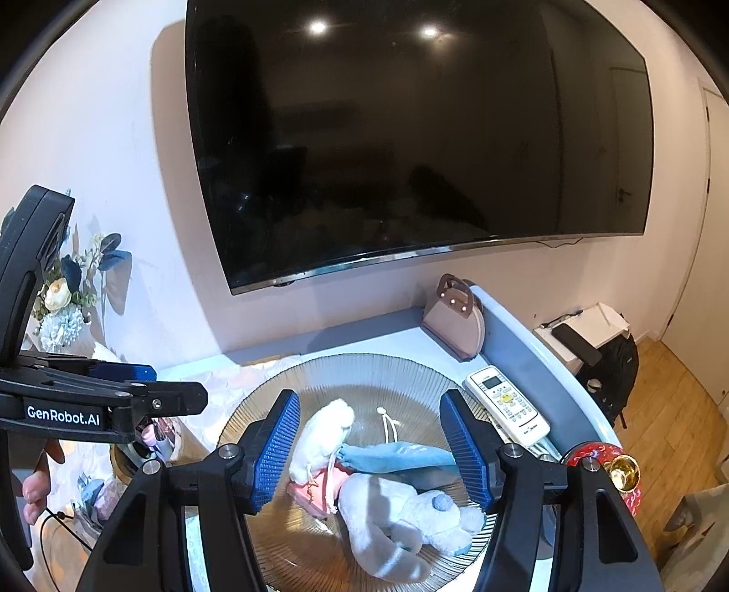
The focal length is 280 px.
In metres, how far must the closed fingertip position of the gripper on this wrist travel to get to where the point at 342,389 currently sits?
0.214

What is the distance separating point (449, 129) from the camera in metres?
0.250

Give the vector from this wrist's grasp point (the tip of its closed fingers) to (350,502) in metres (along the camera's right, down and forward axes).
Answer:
(-0.016, 0.119, 0.079)

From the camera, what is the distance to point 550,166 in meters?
0.303

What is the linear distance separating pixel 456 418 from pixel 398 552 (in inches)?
6.09

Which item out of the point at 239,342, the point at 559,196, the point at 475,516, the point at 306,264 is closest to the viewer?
the point at 475,516

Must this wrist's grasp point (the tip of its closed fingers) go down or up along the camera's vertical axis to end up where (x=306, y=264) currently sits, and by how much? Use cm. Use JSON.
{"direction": "up", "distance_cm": 10.1}

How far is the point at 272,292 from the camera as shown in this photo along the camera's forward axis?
1.392ft

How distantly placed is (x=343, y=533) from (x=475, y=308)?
325 millimetres

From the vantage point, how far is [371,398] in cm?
34.0

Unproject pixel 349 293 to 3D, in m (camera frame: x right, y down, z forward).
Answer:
(-0.031, -0.049, 0.467)

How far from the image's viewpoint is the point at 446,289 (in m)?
0.411

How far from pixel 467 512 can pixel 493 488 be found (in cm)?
17.7

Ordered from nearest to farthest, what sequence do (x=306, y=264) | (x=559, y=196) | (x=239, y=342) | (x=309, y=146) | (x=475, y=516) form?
(x=475, y=516) → (x=309, y=146) → (x=306, y=264) → (x=559, y=196) → (x=239, y=342)

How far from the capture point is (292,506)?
0.784 feet

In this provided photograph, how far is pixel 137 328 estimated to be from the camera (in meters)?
0.374

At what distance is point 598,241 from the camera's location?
57.5cm

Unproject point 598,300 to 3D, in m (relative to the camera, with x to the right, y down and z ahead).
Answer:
(0.821, -0.082, 0.748)

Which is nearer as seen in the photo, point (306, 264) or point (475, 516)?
point (475, 516)

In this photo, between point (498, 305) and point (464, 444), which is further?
point (498, 305)

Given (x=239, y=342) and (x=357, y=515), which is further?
(x=239, y=342)

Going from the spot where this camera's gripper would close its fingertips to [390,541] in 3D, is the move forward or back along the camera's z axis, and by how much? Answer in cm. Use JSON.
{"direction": "forward", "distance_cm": 4.2}

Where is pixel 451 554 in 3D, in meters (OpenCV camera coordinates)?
(0.065, 0.182, 0.157)

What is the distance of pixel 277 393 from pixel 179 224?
275mm

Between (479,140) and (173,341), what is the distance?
55.8cm

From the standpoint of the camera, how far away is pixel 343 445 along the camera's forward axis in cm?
24.6

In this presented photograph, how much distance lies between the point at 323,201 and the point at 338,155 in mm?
51
